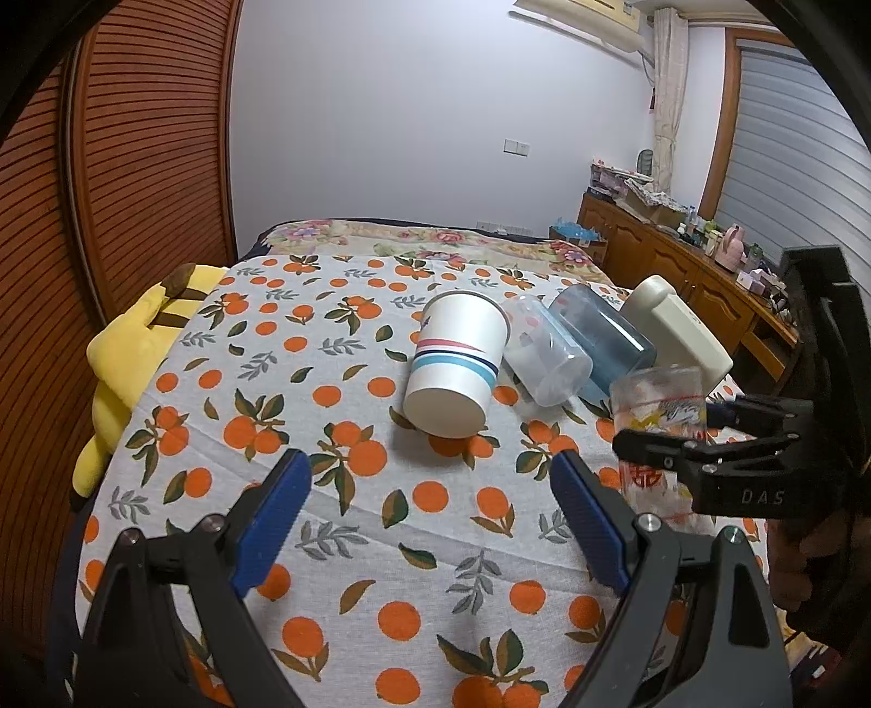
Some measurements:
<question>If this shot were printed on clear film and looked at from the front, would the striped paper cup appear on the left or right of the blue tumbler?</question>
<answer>Left.</answer>
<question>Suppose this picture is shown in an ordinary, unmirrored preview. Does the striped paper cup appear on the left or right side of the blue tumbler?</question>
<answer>Left.</answer>
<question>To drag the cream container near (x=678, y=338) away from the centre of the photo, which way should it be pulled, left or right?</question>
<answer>Right.</answer>
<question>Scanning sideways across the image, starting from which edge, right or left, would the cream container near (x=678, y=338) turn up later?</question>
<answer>Left.</answer>
